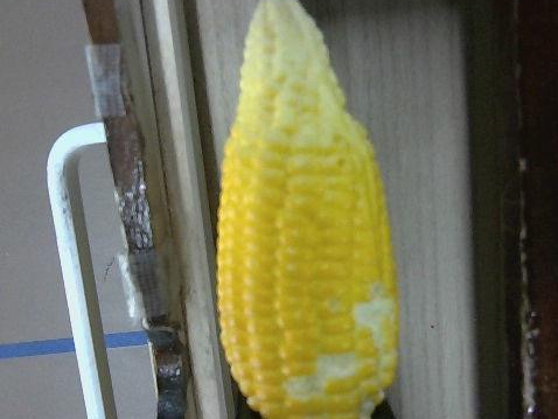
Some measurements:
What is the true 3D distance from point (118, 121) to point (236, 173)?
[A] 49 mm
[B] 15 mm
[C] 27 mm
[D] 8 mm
A
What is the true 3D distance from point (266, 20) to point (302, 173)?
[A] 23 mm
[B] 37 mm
B
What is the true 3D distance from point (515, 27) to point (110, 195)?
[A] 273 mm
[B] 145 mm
A
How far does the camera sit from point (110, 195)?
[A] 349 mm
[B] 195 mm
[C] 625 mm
A
